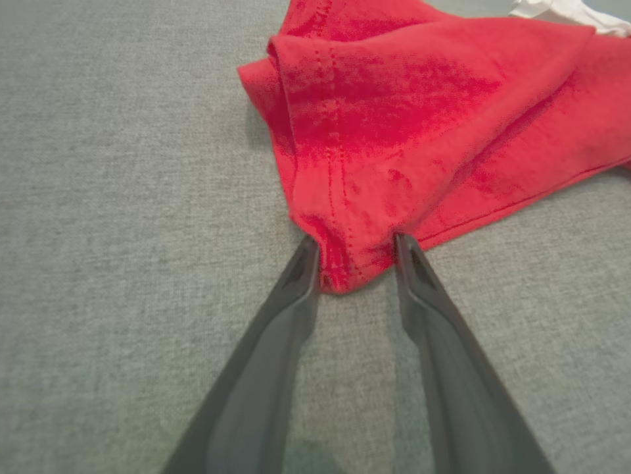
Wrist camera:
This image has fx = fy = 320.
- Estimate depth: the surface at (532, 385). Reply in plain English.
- Maybe 8.9 cm.
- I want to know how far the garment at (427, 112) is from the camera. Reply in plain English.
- Depth: 11.7 cm.
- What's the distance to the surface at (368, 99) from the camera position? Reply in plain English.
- Somewhere near 11.4 cm.
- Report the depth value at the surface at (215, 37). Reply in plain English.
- The surface at (215, 37) sits about 17.7 cm away.
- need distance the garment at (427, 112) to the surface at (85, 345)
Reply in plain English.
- Roughly 13.2 cm in a straight line.
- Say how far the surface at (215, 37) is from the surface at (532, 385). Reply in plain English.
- Best guess: 21.4 cm.
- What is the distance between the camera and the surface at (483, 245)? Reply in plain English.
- About 11.2 cm.
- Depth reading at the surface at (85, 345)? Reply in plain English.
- Depth: 9.0 cm.
